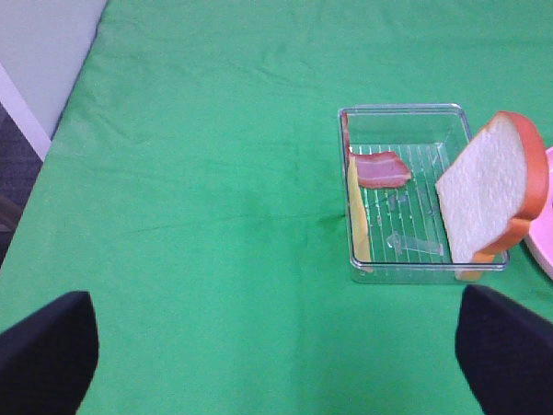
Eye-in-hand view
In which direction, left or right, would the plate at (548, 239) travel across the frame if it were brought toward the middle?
left
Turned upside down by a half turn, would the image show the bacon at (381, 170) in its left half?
yes
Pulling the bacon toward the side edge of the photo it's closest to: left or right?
right
